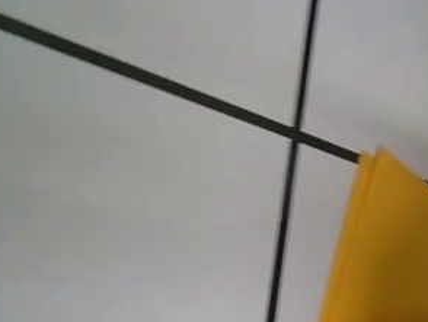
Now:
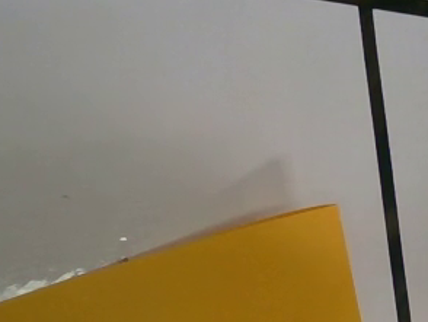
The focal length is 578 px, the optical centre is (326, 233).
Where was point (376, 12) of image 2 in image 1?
out of view
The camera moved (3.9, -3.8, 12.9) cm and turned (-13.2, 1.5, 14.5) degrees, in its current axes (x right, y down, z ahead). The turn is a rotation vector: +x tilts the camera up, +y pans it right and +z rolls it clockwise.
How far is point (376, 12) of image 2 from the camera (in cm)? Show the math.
Match in image 1: out of view, so can't triangulate
Depth ~ 11.5 cm
